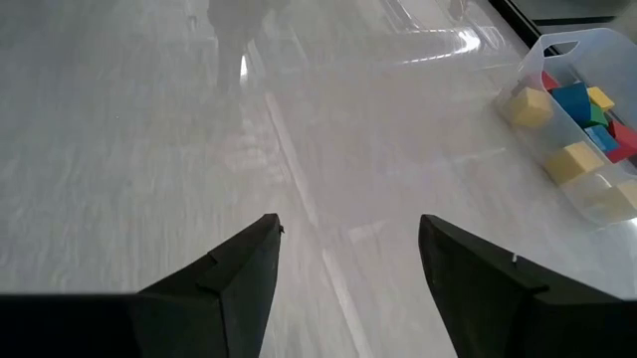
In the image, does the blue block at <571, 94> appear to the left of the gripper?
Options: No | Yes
No
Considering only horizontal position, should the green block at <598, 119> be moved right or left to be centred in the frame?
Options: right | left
left
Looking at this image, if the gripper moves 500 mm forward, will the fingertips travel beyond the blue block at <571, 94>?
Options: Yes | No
Yes
